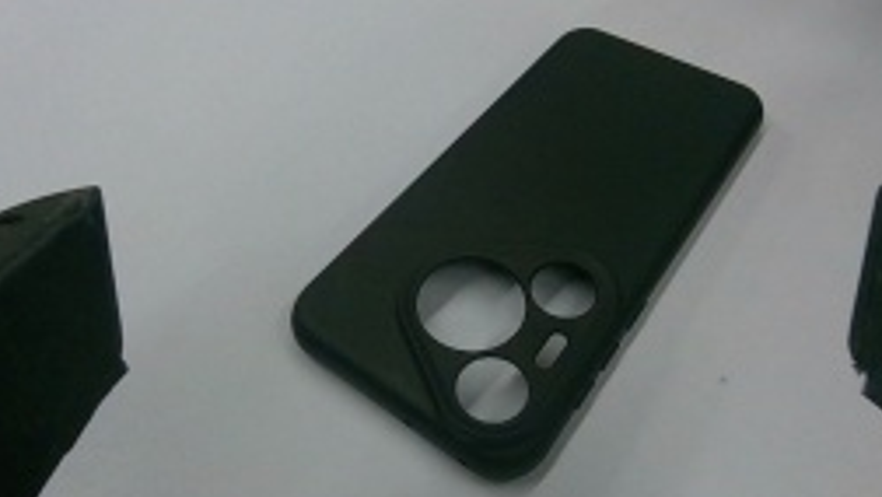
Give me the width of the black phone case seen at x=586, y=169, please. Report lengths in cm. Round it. 8 cm
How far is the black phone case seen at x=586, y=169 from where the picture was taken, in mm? 244 mm
